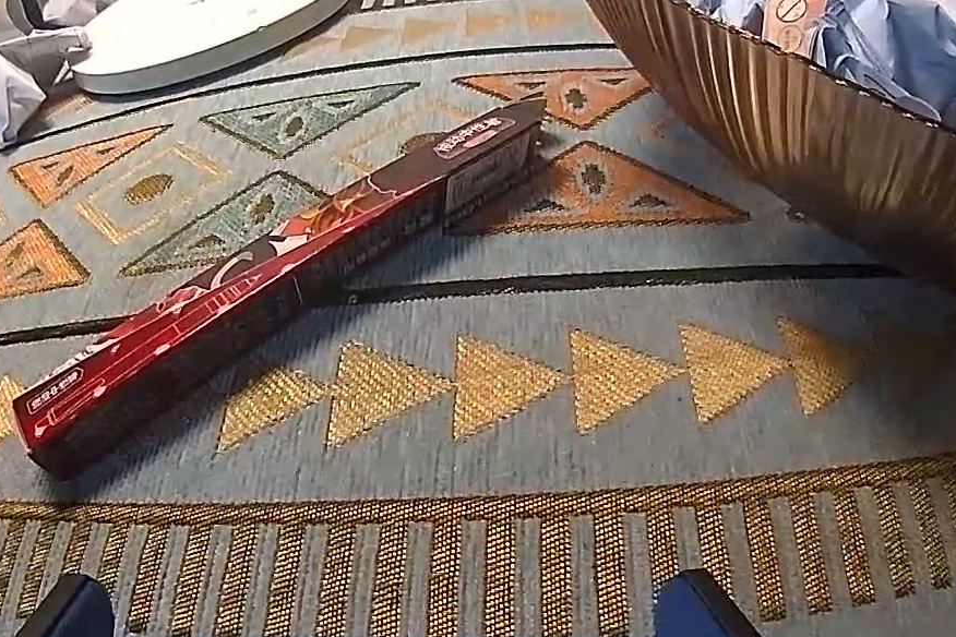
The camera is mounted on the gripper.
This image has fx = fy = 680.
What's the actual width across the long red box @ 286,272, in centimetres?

2 centimetres

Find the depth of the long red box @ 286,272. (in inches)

6 inches

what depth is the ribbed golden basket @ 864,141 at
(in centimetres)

9 centimetres

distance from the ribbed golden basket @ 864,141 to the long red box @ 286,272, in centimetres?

13 centimetres

